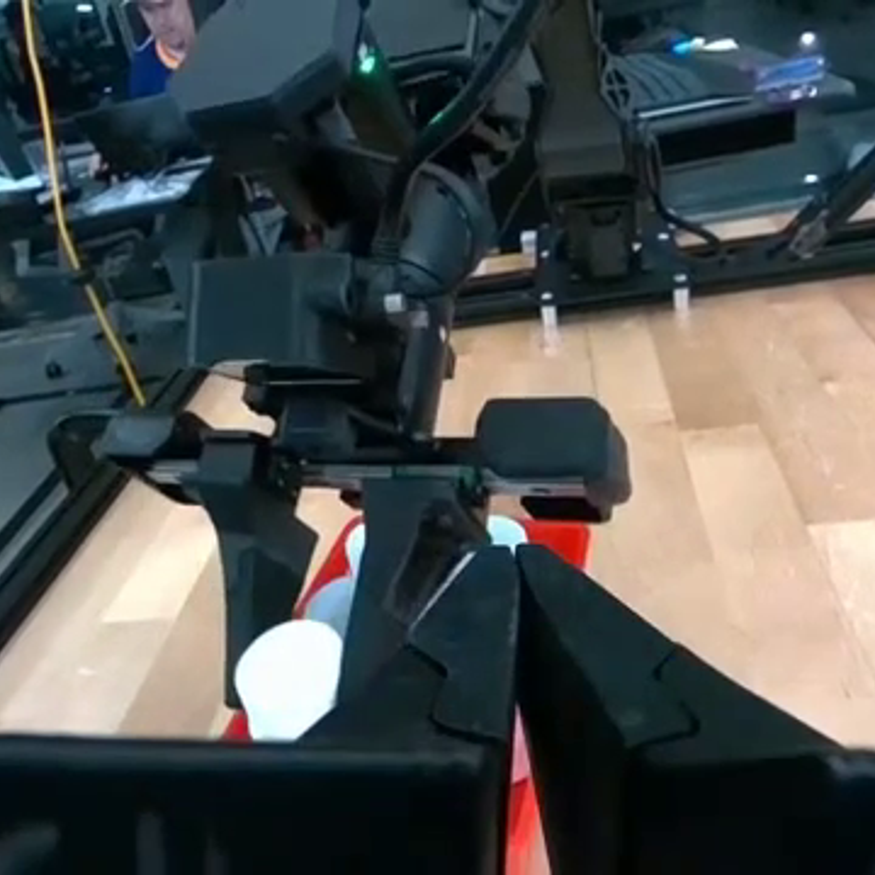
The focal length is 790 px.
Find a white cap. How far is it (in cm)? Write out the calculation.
Location: (292, 659)
Edges: (236, 680), (336, 680)
Size in pixels = 336 − 236 = 100 px
Actual size ≈ 3.2 cm
Depth = focal length × actual size / size in pixels = 790 × 3.2 / 100 = 25.3 cm
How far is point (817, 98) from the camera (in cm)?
93.7
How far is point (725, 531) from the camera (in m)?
0.41
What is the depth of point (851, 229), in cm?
65.8
